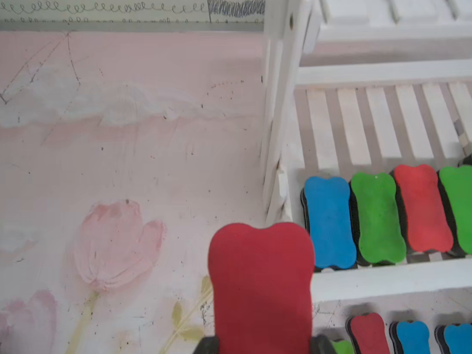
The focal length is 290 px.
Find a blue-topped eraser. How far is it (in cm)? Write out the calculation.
Position in the image: (325, 193)
Edge pixels: (324, 178), (334, 268)
Span in the image = √((334 - 324)² + (268 - 178)²) = 91 px
Real span ≈ 6.8 cm
Distance = focal length × real span / span in the image = 290 × 6.8 / 91 = 21.7 cm
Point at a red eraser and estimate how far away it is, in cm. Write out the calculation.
Position in the image: (261, 262)
Edge pixels: (219, 338), (310, 338)
Span in the image = 310 - 219 = 91 px
Real span ≈ 2.8 cm
Distance = focal length × real span / span in the image = 290 × 2.8 / 91 = 8.9 cm
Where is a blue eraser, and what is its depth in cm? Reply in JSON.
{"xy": [411, 332], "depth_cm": 33.0}
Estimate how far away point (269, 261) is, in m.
0.097
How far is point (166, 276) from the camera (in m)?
0.357
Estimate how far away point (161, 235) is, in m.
0.373
